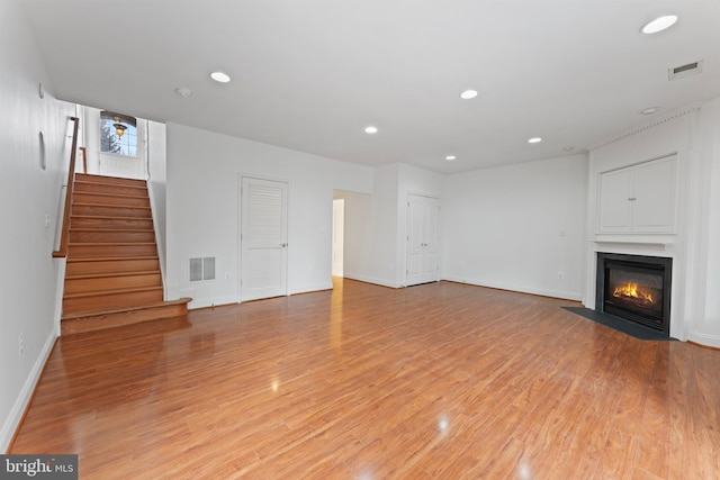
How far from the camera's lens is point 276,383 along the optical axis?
7.70ft

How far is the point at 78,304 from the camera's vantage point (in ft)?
11.8

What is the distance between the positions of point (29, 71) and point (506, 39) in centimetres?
361

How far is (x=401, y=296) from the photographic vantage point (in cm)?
558

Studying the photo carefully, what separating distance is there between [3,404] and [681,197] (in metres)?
6.18

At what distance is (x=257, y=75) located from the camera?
2.82 meters

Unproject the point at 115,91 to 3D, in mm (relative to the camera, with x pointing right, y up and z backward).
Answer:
(-2641, 1603, -3199)

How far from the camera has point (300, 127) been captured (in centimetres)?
421

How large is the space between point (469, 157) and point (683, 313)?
3.72m

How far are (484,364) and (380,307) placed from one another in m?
2.15

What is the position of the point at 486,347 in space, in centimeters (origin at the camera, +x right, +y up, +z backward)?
(134, -114, -314)

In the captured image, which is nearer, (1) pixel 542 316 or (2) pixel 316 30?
(2) pixel 316 30

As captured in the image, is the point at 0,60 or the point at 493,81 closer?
the point at 0,60

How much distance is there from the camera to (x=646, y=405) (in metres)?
2.12

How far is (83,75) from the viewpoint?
2.90 meters

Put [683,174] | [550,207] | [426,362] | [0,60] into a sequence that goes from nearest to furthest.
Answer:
1. [0,60]
2. [426,362]
3. [683,174]
4. [550,207]

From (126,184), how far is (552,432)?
689 cm

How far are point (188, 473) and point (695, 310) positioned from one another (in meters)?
5.07

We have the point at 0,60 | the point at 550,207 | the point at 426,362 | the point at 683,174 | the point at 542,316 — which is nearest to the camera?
the point at 0,60

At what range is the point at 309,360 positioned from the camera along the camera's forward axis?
109 inches

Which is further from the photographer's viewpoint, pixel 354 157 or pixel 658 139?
pixel 354 157

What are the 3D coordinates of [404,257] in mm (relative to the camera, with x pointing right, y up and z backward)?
(968, -392, -6457)

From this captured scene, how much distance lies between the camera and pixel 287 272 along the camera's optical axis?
5.48 metres
